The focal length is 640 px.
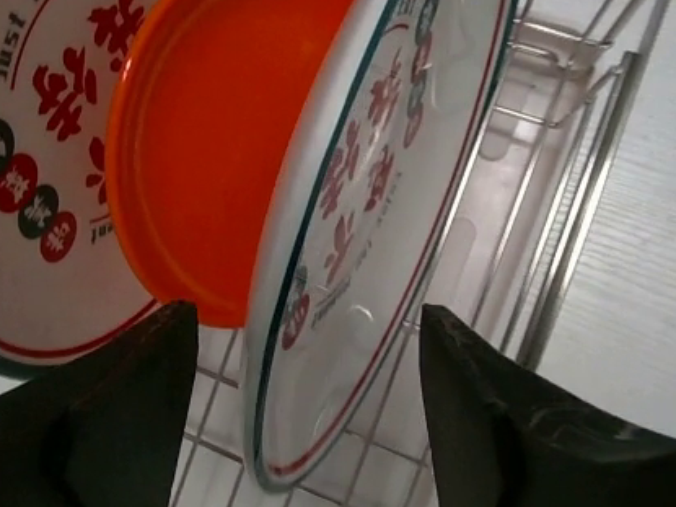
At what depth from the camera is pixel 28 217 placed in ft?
0.660

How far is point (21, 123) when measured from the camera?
0.183m

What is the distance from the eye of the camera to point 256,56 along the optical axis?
9.27 inches

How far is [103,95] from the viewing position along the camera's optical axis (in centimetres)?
21.5

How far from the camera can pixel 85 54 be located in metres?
0.199

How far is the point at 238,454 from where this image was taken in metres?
0.345

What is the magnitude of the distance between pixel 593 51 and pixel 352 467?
248 millimetres

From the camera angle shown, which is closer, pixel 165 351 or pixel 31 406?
pixel 31 406

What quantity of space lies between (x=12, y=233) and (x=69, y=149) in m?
0.034

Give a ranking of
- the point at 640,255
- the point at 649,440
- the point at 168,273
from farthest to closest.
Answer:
the point at 640,255
the point at 168,273
the point at 649,440

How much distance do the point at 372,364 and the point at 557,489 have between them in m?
0.211

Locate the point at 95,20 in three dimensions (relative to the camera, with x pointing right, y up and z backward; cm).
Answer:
(-7.6, 7.3, -19.6)

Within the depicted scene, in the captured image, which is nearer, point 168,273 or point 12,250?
point 12,250

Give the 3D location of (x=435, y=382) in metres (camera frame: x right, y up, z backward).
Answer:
(0.019, -0.025, -0.124)

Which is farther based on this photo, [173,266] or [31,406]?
[173,266]

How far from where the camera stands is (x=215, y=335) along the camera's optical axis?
13.67 inches

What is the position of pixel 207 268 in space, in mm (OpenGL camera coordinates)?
(-50, -6, -245)

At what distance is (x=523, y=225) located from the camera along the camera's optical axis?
33.3 centimetres

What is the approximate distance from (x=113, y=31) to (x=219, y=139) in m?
0.051

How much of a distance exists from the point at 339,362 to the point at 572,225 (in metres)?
0.096

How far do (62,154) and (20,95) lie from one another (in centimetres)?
3.1

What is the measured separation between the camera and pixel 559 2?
1.090ft

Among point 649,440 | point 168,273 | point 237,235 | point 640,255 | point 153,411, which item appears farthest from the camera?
point 640,255
